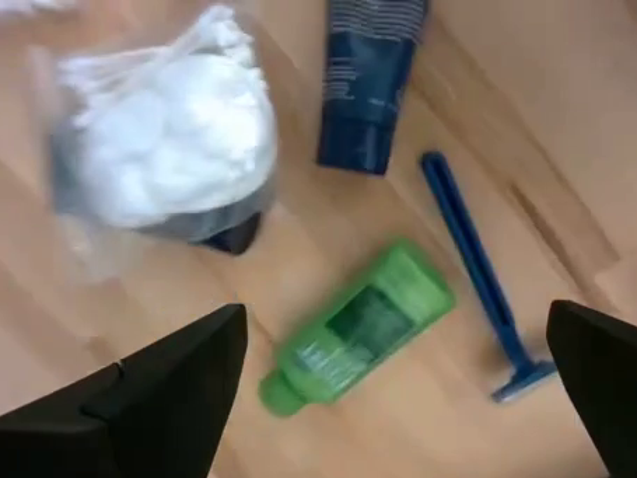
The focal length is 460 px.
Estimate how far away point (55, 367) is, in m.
0.24
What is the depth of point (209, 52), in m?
0.17
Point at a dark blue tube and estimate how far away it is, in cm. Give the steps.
Position in the image: (374, 27)
Edges: (324, 82), (403, 87)
Apparent span = sqrt((403 - 324)^2 + (87 - 82)^2) = 79 px
Physical span ≈ 3.0 cm
Depth = focal length * physical span / apparent span = 460 * 3.0 / 79 = 17.5 cm
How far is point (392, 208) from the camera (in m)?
0.20
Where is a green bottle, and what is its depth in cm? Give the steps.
Position in the image: (381, 313)
Edges: (327, 307), (374, 368)
Apparent span = sqrt((374 - 327)^2 + (368 - 307)^2) = 77 px
Physical span ≈ 3.4 cm
Depth = focal length * physical span / apparent span = 460 * 3.4 / 77 = 20.3 cm
